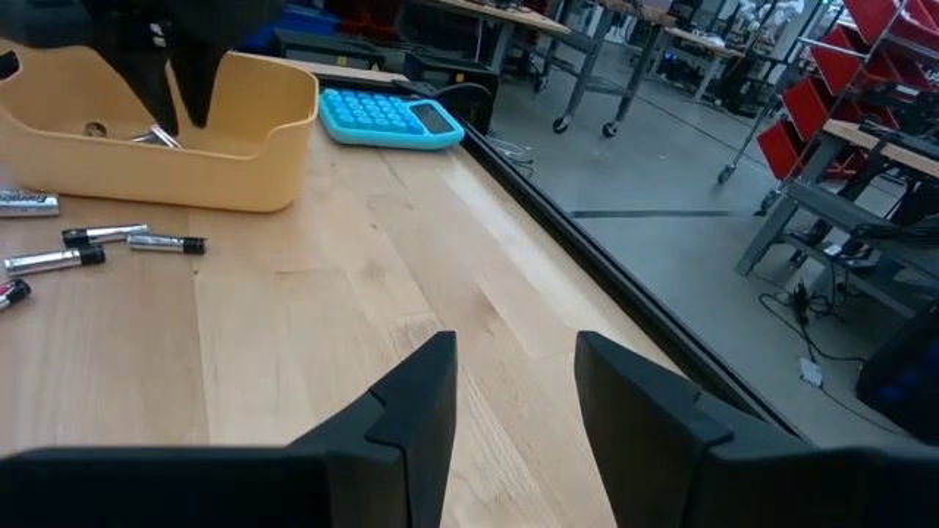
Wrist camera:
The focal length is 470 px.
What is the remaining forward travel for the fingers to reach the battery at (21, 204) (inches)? 7.5 inches
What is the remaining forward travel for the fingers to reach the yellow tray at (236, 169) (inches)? 9.7 inches
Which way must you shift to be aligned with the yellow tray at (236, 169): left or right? left
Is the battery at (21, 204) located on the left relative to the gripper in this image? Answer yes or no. yes
